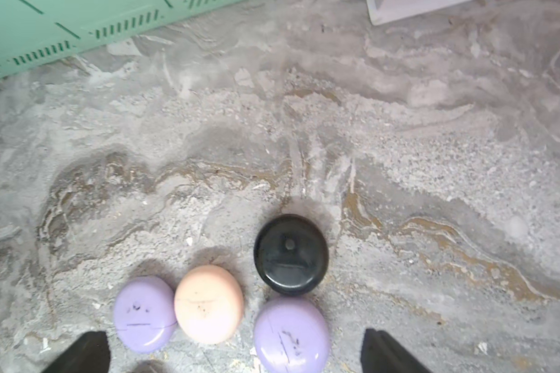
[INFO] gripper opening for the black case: 5 cm
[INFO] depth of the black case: 20 cm
